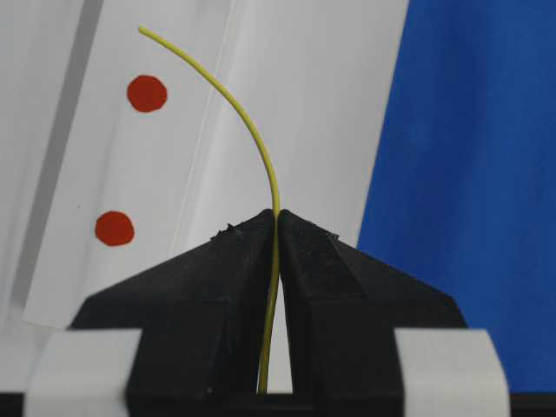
Q: Please determine how far apart the white board at <295, 88> and the spot at pixel <387, 216> are. Measure in inches.
A: Around 3.1 inches, point to point.
Q: Is the white board at <295, 88> less than 24 inches out from the lens? Reply YES or NO.
A: YES
Q: Seen from the camera, which is farther off, the spot at pixel <387, 216> or the spot at pixel <48, 264>?
A: The spot at pixel <387, 216>, by depth.
Q: In the actual world, the spot at pixel <426, 27> is how far from the spot at pixel <299, 30>? Measure in inches.
A: 2.7 inches
Q: Please tell me the depth of the spot at pixel <426, 27> as seen from the camera. Measure in inches.
A: Its depth is about 11.2 inches.
Q: Compute the depth of the spot at pixel <299, 30> in camera coordinates. Measure in inches.
A: Depth: 10.8 inches.
Q: The spot at pixel <380, 72> closer than 20 inches to the lens? Reply YES or NO.
A: YES
Q: Who is nearer to the camera, the spot at pixel <152, 100> or the spot at pixel <516, 179>?
A: The spot at pixel <152, 100> is nearer.
